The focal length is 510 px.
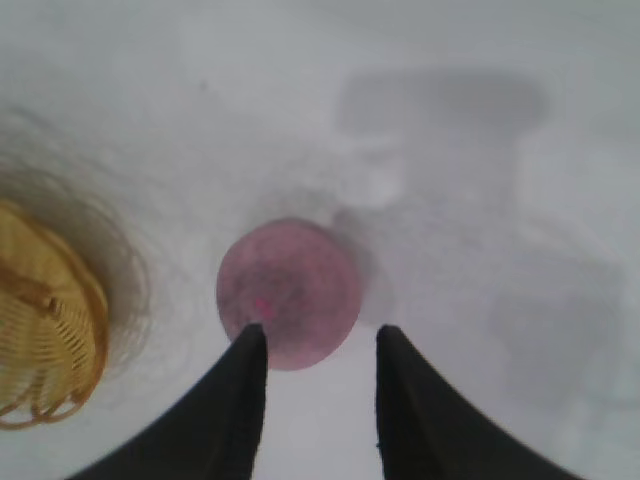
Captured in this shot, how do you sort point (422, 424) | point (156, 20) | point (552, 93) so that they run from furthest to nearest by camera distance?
point (156, 20) > point (552, 93) > point (422, 424)

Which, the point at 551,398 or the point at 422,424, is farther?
the point at 551,398

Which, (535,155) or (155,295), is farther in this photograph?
(155,295)

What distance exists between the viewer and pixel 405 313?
0.741 ft

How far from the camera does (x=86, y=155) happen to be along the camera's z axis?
0.830 feet

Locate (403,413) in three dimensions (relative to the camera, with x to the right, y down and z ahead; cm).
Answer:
(1.4, 3.3, 9.3)

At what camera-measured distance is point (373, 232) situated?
22.5cm

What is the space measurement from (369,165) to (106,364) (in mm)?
168

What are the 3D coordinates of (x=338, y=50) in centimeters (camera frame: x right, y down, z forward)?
(0.7, -7.6, 22.0)

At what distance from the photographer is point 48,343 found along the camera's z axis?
9.52 inches

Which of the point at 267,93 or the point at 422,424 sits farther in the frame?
the point at 267,93

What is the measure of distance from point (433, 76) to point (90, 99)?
16.2 centimetres

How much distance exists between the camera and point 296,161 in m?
0.229

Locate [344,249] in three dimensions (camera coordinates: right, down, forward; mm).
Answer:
(9, 9, 229)

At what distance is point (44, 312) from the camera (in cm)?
24.0

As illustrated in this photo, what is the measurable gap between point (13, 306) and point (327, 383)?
0.151 meters

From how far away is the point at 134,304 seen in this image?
257 mm

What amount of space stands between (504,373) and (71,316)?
19.3 cm

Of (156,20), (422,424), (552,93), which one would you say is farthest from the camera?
(156,20)

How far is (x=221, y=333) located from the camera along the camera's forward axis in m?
0.248

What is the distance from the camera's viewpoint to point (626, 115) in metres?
0.198

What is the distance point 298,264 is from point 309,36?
9.9 centimetres

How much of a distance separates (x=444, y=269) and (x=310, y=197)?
0.066 m
